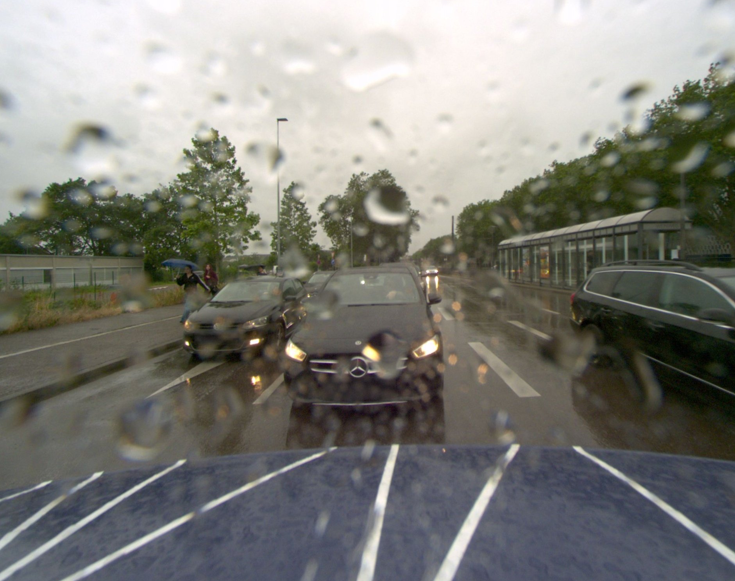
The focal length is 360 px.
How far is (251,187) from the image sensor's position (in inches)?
782

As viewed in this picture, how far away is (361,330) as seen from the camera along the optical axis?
3.97m

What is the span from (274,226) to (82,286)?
29122 mm

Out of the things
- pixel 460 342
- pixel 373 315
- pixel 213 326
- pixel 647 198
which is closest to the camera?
pixel 373 315

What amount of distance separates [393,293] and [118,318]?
10202 mm

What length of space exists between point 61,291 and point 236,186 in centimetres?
2952

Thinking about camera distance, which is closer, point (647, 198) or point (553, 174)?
point (647, 198)

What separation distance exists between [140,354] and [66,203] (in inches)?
2701

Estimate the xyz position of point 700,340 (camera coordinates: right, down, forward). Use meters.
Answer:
(3.00, 0.45, 2.99)

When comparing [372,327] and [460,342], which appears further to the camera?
[460,342]

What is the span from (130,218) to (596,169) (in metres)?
70.4

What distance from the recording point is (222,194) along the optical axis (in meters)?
19.3

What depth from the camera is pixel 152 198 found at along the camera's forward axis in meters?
58.3

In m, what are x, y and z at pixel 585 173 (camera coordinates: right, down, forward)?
(26.32, -14.06, 39.83)

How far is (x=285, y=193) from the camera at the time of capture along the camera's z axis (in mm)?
31073

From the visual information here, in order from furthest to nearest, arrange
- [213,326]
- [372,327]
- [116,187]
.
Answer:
[116,187], [213,326], [372,327]

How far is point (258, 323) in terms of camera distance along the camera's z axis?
253 inches

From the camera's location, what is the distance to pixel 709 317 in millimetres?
3956

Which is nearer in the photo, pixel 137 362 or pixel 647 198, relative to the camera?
pixel 137 362

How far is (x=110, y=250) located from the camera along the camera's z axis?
62169mm

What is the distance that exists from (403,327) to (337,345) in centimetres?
82

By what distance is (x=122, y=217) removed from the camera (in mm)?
59254

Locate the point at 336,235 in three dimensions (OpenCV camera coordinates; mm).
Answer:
(-4906, -9409, 60598)
